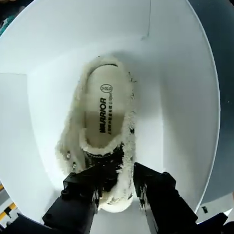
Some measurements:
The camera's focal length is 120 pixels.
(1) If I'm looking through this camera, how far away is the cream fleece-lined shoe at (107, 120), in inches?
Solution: around 6.2 in
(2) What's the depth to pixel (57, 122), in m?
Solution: around 0.212 m
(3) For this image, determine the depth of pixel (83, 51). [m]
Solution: around 0.180 m
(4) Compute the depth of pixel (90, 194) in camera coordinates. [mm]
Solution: around 65 mm
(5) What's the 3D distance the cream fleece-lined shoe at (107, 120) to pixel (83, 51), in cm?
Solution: around 13.4 cm
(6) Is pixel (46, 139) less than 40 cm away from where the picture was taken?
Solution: yes
